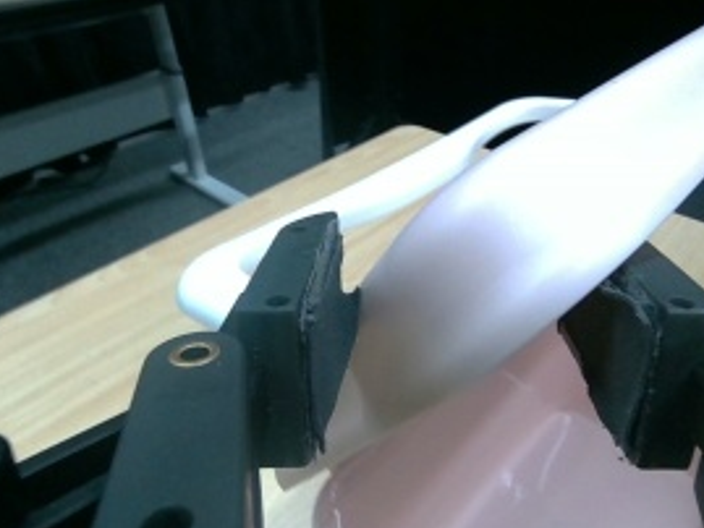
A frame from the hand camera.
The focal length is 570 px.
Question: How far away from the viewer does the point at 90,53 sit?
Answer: Around 200.2 centimeters.

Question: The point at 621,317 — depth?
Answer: Around 8.2 centimeters.

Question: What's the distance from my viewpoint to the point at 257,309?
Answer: Around 7.9 centimeters.

